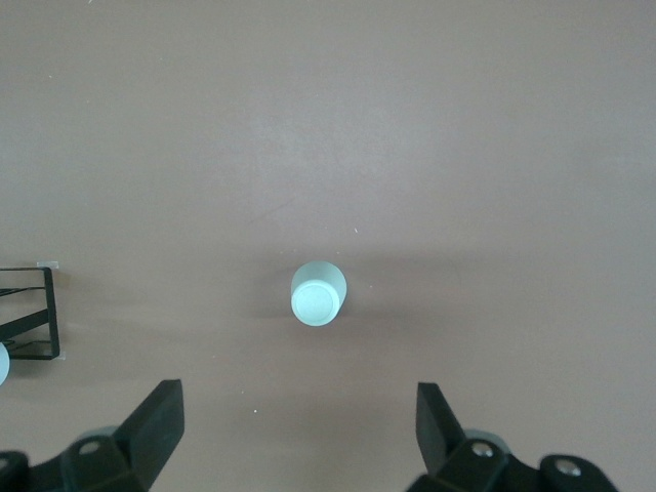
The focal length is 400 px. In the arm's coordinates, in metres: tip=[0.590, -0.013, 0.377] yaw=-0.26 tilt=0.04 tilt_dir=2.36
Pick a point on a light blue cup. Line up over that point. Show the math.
Light blue cup: pixel (318, 282)
Spot straight below the gripper: (328, 266)
Offset right in the picture: about -0.011 m
Offset up in the picture: about -0.010 m
Picture right, in the arm's axes = (cos(yaw), sin(yaw)) = (cos(-0.26), sin(-0.26)) = (0.966, -0.257)
Picture up, in the arm's axes = (-sin(yaw), cos(yaw)) = (0.257, 0.966)
Move = offset right * picture right + offset up * picture up = -0.011 * (0.966, -0.257) + (-0.010) * (0.257, 0.966) = (-0.013, -0.007) m
Goal = tip + move = (0.590, -0.013) + (-0.013, -0.007) = (0.577, -0.020) m
Length of the move = sqrt((-0.013)^2 + (-0.007)^2) = 0.015 m
Lined up before moving (within 0.02 m)? 0.015 < 0.02, so yes
